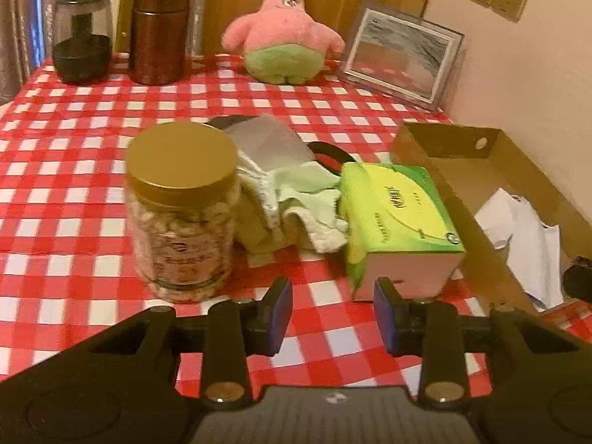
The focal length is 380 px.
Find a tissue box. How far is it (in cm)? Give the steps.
Pixel: (398, 222)
Edges: (348, 230), (456, 230)
Span in pixels = 456 - 348 = 108 px
Physical span: about 10.5 cm
Distance from the camera = focal length * physical span / span in pixels = 380 * 10.5 / 108 = 36.9 cm
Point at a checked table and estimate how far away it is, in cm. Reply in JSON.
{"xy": [44, 197], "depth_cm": 35.6}
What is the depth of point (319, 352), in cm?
31.3
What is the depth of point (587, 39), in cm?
42.6
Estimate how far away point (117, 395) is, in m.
0.051
